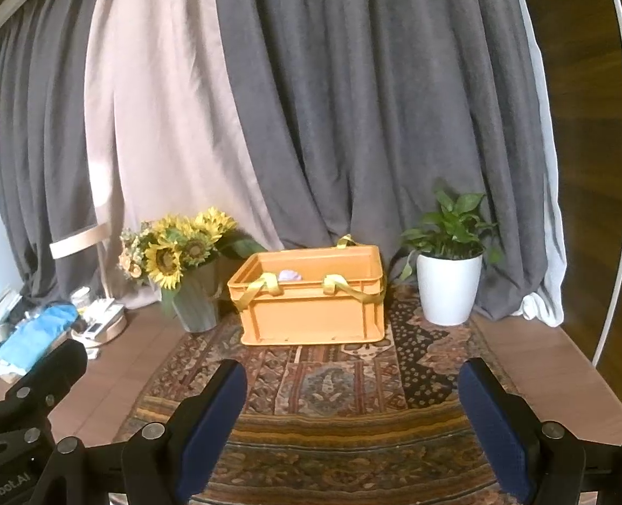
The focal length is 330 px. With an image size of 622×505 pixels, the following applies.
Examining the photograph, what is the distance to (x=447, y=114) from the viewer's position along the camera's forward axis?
0.59 m

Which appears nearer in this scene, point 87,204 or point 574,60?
point 574,60

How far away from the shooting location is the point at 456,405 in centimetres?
42.8

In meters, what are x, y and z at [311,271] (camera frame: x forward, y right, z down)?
(0.770, 0.002, 0.044)

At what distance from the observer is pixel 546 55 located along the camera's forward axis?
18.84 inches

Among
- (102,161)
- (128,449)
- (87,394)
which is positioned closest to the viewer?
(128,449)

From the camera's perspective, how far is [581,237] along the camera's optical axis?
47.3 centimetres

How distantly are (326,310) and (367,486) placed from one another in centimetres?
34.0

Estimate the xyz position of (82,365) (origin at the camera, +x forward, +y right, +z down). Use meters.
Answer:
(0.126, -0.112, 0.051)

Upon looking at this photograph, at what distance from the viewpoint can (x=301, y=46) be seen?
622 millimetres

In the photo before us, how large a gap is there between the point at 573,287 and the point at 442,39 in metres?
0.57

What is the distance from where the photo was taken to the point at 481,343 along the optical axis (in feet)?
1.85

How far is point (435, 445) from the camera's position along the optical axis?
365mm

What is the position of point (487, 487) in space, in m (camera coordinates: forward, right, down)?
(0.280, 0.202, 0.281)

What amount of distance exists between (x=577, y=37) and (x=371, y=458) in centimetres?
78.8

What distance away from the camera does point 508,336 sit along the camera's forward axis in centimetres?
56.4

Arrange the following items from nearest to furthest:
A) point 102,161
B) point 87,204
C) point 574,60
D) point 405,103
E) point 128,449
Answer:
point 128,449
point 574,60
point 405,103
point 102,161
point 87,204

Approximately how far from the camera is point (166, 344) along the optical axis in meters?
0.70

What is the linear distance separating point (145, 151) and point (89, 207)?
1.021ft

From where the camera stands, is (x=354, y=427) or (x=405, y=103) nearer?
(x=354, y=427)

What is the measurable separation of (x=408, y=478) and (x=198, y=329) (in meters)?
0.57

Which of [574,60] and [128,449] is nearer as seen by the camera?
[128,449]

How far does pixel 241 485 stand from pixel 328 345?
337mm
